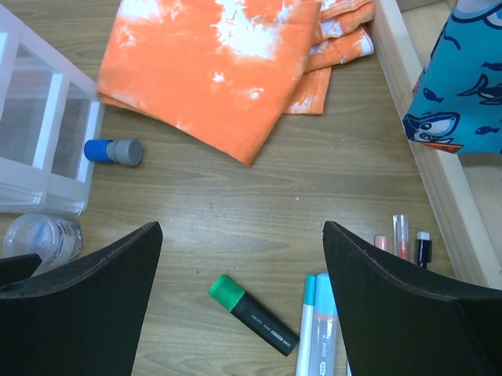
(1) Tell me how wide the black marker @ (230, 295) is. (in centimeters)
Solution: 2.5 cm
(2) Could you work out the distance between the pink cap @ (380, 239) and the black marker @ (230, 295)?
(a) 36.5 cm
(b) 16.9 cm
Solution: b
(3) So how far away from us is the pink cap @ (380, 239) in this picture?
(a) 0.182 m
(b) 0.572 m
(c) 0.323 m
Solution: c
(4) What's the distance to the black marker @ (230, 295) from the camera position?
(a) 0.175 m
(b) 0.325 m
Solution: b
